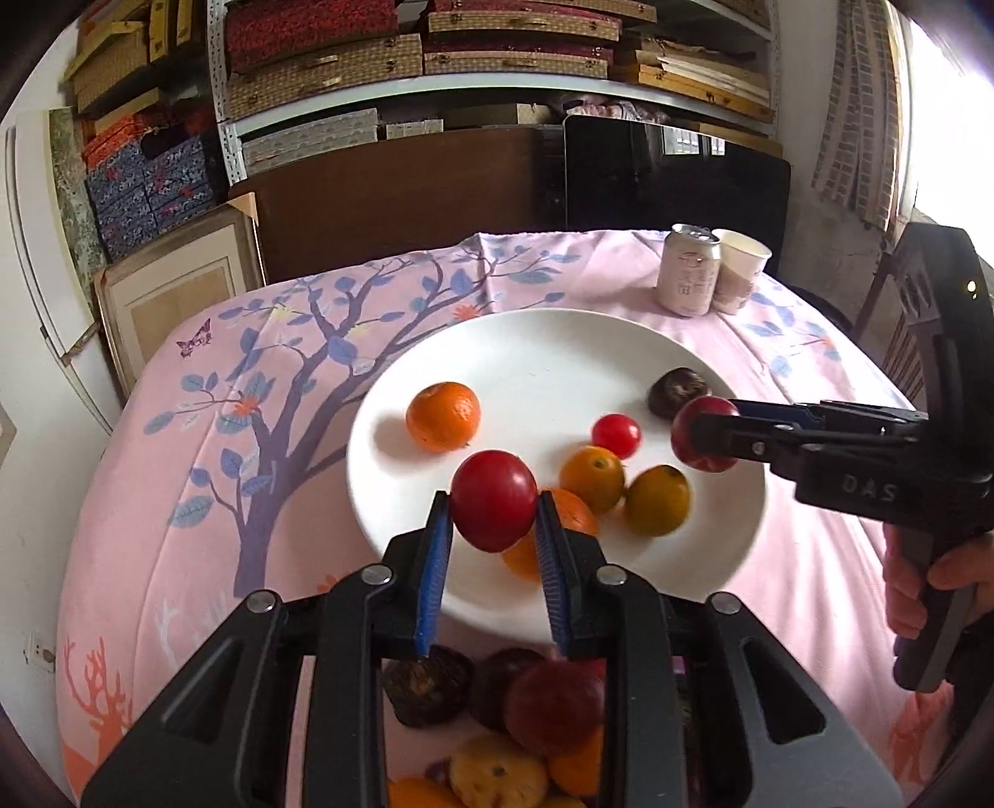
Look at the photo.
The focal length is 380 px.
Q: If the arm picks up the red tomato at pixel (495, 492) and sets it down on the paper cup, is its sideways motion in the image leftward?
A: no
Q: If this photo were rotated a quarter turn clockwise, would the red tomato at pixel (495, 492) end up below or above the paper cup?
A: above
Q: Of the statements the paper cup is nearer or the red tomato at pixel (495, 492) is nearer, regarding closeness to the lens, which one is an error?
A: the paper cup is nearer
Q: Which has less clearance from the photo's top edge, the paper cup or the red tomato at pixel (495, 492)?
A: the paper cup
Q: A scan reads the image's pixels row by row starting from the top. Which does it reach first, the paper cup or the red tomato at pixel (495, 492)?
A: the paper cup
